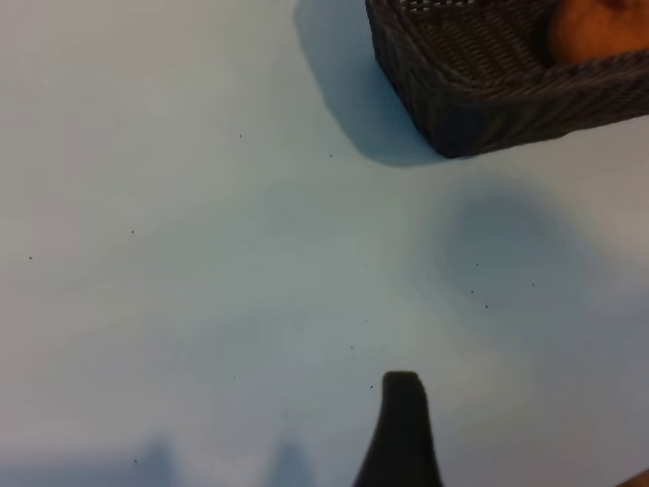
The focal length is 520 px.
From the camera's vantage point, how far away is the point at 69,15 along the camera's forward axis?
0.293 meters

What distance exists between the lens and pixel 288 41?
28.5 cm

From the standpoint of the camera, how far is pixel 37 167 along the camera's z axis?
235 mm

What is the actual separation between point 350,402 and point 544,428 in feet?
0.222

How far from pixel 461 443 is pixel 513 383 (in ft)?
0.100

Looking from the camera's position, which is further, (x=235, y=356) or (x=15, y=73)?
(x=15, y=73)

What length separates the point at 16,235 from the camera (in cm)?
21.6

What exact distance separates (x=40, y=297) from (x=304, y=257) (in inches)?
4.04

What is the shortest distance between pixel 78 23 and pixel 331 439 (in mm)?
256

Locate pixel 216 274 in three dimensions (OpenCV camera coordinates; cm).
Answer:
(-4.6, 1.8, 20.9)

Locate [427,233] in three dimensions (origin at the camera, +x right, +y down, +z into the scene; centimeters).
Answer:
(4.1, 0.1, 22.2)

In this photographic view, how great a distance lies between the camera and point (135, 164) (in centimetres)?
23.7

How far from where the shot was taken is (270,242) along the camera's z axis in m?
0.218

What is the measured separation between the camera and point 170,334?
196mm

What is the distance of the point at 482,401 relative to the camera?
186 millimetres

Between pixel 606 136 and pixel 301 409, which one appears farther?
pixel 606 136

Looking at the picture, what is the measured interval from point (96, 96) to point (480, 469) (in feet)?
0.769

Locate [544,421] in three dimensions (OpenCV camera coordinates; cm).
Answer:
(7.4, 6.7, 18.5)

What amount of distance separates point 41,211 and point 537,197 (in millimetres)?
216

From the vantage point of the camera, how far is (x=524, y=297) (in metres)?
0.209
